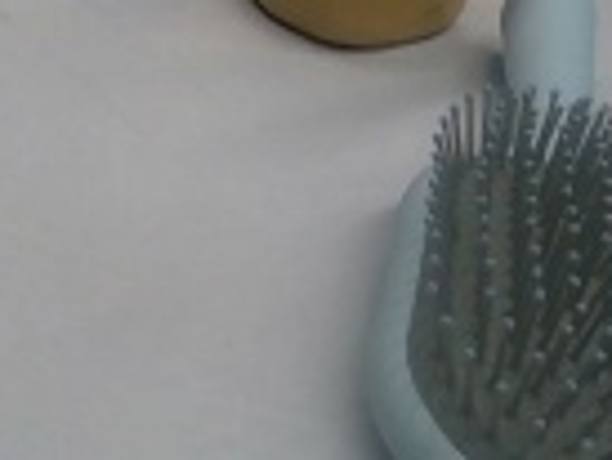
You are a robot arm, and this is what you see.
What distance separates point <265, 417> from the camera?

Estimated at 7.2 inches.

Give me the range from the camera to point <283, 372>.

Approximately 7.6 inches.

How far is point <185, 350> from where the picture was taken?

Somewhere near 7.5 inches.

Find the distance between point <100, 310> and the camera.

Roughly 7.6 inches from the viewpoint.

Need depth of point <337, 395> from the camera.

Maybe 7.6 inches.

